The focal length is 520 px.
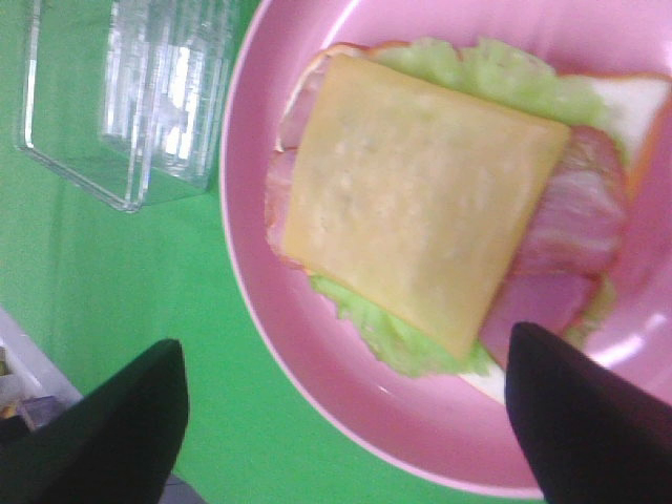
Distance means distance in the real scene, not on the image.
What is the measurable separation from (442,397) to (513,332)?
9.6cm

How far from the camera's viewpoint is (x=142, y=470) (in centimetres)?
9.6

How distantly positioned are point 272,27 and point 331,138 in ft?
0.192

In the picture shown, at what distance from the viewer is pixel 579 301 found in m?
0.147

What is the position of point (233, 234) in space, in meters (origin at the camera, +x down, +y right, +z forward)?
(0.001, -0.046, 0.234)

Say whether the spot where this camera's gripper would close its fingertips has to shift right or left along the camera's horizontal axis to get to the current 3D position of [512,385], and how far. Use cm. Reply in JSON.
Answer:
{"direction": "right", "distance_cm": 3.9}

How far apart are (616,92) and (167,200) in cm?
20.5

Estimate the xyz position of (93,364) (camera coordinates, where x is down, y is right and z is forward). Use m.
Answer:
(0.099, -0.180, 0.395)

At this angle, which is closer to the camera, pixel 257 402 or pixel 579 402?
pixel 579 402

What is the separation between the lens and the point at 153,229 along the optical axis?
0.327 meters

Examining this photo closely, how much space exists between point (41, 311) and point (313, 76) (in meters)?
0.364

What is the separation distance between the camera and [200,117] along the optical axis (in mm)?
286

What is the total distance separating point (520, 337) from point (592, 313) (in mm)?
50

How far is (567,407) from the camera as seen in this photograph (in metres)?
0.092

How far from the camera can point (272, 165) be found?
0.208 meters

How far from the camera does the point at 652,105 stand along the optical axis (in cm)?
13.8

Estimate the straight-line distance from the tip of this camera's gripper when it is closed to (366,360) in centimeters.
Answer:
9.9

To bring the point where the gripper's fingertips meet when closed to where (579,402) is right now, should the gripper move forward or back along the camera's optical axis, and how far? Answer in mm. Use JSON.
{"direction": "back", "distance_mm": 32}

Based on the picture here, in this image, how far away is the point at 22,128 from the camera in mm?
320

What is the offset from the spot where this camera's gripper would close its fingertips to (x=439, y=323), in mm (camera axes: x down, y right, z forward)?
(-1, 34, 56)

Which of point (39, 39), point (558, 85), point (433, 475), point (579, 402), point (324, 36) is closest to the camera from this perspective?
point (579, 402)

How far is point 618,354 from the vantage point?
166 millimetres

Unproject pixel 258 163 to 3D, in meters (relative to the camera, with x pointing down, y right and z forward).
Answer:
(-0.031, -0.035, 0.238)

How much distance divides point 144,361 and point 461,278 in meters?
0.101

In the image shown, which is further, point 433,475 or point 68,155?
point 68,155

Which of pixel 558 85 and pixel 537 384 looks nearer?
pixel 537 384

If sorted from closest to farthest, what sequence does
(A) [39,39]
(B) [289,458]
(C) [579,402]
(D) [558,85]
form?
(C) [579,402], (D) [558,85], (B) [289,458], (A) [39,39]
